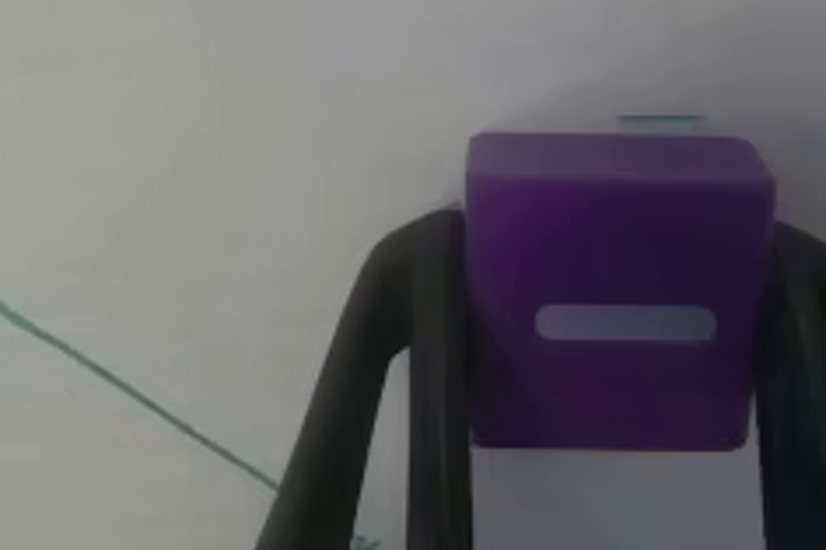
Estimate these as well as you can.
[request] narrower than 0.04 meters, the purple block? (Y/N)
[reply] Y.
